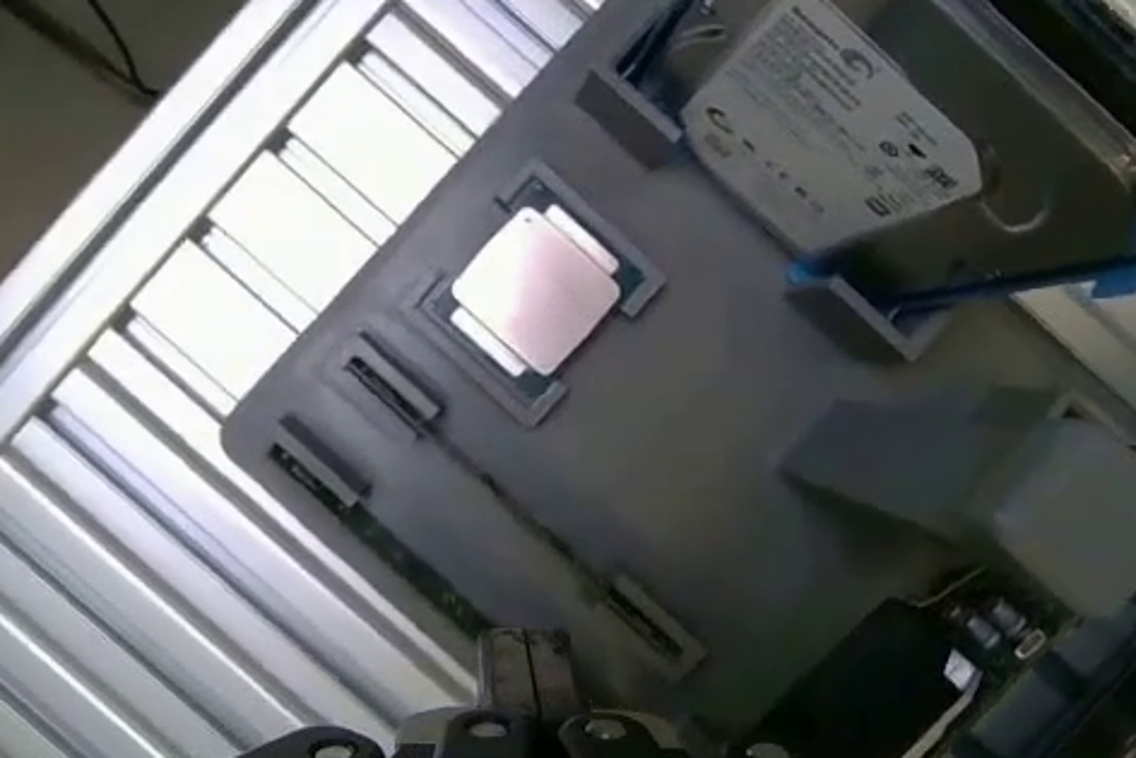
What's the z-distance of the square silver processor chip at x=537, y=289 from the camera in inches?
Approx. 11.6 inches
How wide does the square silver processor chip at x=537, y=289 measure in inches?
Approx. 1.7 inches
